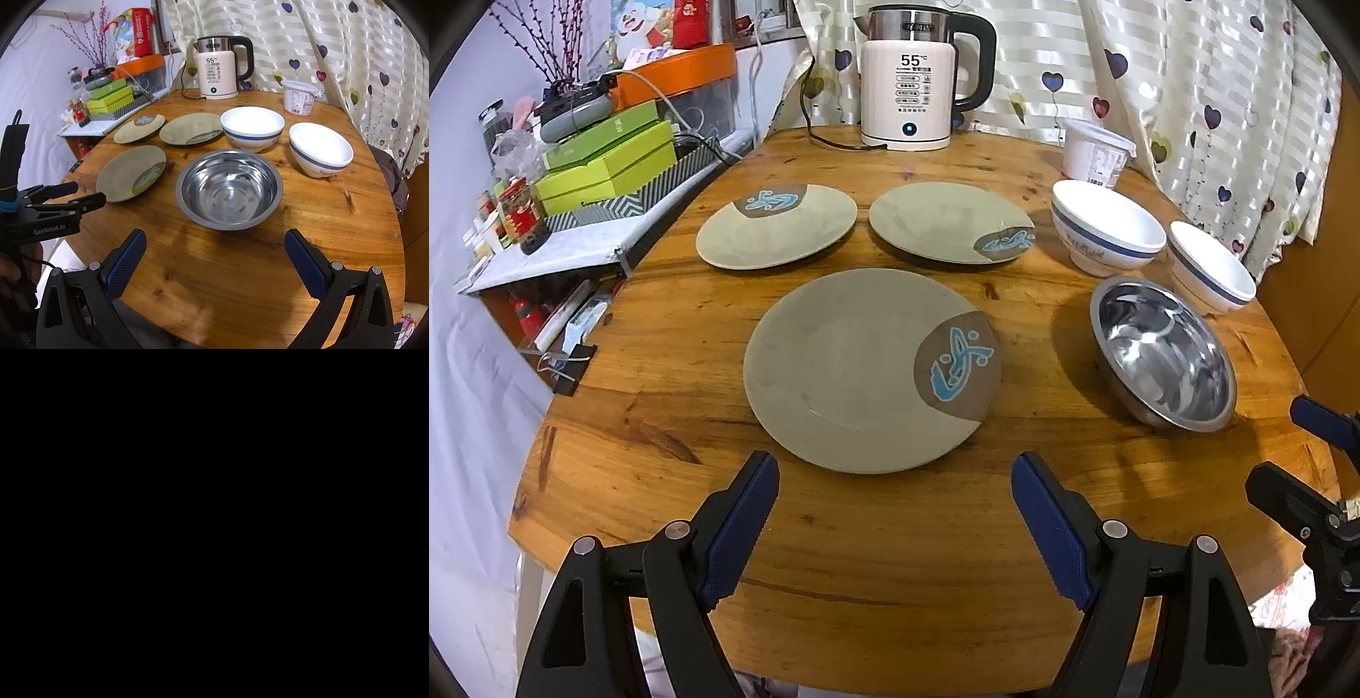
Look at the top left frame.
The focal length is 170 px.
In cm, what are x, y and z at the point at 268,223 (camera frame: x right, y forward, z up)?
(6.8, 19.4, -5.1)

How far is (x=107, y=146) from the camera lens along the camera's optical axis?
15.29 inches

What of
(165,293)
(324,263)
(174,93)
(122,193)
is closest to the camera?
(324,263)

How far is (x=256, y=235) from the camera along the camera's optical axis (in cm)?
18.5

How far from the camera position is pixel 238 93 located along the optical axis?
0.554 m

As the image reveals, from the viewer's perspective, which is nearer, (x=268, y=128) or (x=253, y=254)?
(x=253, y=254)

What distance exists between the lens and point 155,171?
269 millimetres

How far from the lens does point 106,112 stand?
0.530 meters

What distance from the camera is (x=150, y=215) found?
0.219 metres

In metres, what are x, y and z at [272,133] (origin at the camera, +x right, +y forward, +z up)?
(0.087, 0.230, 0.074)

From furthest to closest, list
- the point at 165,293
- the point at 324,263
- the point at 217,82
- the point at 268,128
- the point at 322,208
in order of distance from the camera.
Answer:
the point at 217,82
the point at 268,128
the point at 322,208
the point at 165,293
the point at 324,263

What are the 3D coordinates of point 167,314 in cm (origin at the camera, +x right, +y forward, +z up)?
(-4.9, 12.7, -13.7)

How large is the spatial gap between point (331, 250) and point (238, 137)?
8.20 inches

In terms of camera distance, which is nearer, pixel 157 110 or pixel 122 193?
pixel 122 193

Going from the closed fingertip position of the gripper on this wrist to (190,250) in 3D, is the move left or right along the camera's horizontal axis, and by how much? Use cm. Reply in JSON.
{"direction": "left", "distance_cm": 2.9}

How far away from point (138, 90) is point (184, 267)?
2.565 ft

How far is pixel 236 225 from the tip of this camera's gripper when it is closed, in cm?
3.4

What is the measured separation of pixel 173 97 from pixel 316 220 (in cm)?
67.2

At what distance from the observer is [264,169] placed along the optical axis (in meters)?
0.212

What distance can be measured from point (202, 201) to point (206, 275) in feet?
0.313

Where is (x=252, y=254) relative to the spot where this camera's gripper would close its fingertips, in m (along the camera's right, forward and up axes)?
(0.041, 0.040, -0.044)

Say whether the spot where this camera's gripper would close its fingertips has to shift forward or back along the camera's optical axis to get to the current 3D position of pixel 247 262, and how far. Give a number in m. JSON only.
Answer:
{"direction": "forward", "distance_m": 0.034}

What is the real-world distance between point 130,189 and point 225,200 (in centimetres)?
15.9

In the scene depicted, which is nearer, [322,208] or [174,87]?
[322,208]

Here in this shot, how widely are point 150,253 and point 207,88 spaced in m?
0.537

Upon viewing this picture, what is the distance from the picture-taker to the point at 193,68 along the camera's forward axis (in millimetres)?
668

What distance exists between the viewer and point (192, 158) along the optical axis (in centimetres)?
30.2
